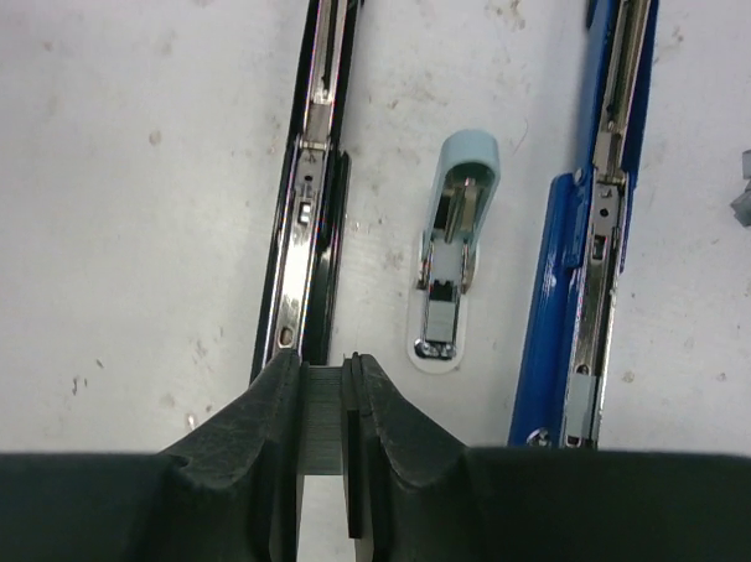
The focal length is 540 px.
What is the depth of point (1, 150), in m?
0.28
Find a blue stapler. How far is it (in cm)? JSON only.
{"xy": [557, 417], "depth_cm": 23.5}
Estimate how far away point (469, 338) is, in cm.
25.9
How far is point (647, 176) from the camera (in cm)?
25.8
